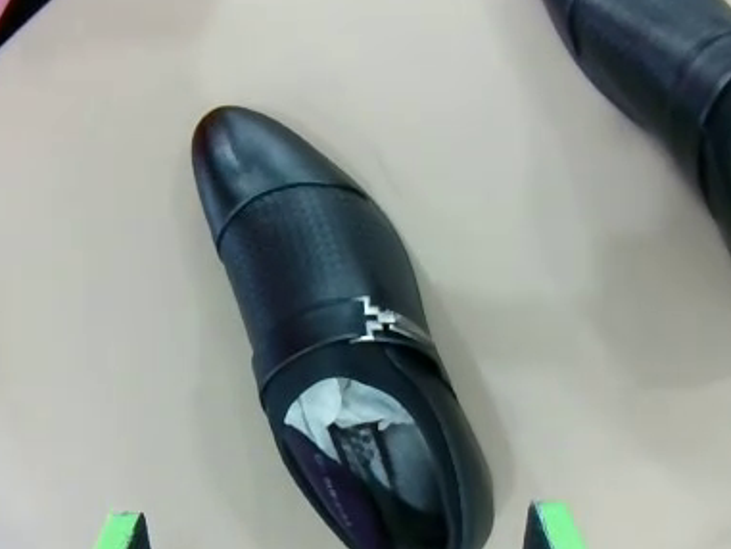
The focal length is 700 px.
Query: How much farther into the scene does the buckled shoe @ (338, 331) lie than the outer shoe @ (710, 102)? In millimetres, please. Use a full sentence.
Result: The difference in camera distance, the buckled shoe @ (338, 331) minus the outer shoe @ (710, 102), is 45 mm.
Query: If I'm looking through this camera, how far away is the spot at pixel (507, 288)? In millimetres, please. Use a full sentence.
Result: The depth of the spot at pixel (507, 288) is 368 mm.
Query: how far away is the spot at pixel (603, 492) from the camera in this shot
In millimetres, please. Use a full sentence.
Result: The estimated depth of the spot at pixel (603, 492) from the camera is 356 mm.
Query: How far back from the lens is the spot at pixel (311, 114)? In millimetres, please. Use a full sentence.
Result: The camera sees the spot at pixel (311, 114) at a depth of 393 mm.
Query: How far off is the spot at pixel (146, 392) from whoever took this picture? In millimetres, please. Use a full sentence.
Result: From the look of it, the spot at pixel (146, 392) is 420 mm from the camera.
Query: Work out how far the spot at pixel (620, 108) is from the camera's viewpoint. In millimetres, please. Use a full sentence.
Result: The distance from the camera to the spot at pixel (620, 108) is 344 mm.
Query: Is the spot at pixel (110, 480) less than 700 mm out from the lens? Write 1 for yes and 0 for no.
Result: 1
